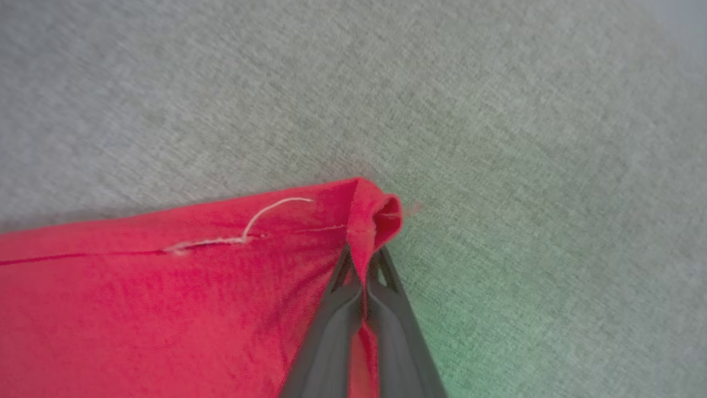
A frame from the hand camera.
(1) Could you tell me how far apart the surface at (111, 371) and the surface at (135, 233) really are? I need it in centimeters. Just the number.
Solution: 4.9
(2) depth of the surface at (237, 59)
I need it in centimeters. Just the number.
Solution: 10.5
(3) distance from camera to the surface at (461, 302)? I need it in centimeters. Just the number.
Solution: 11.4
(4) Less than 6 cm from the camera: is that where the surface at (111, 371) is?
Solution: no
(5) From this vantage point, how far off is the surface at (651, 354)? I need it in centimeters. Just the number.
Solution: 11.8
